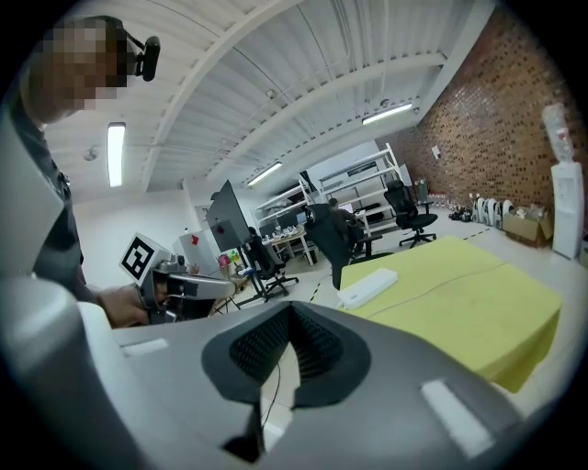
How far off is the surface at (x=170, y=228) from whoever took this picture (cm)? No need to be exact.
about 224 cm
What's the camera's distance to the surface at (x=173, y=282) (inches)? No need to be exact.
about 7 in
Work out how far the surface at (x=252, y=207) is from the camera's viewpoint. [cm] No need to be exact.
about 442 cm
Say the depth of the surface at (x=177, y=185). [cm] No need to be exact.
about 262 cm
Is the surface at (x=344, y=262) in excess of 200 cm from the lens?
no
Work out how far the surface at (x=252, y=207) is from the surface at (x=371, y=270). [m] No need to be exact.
about 4.33 m
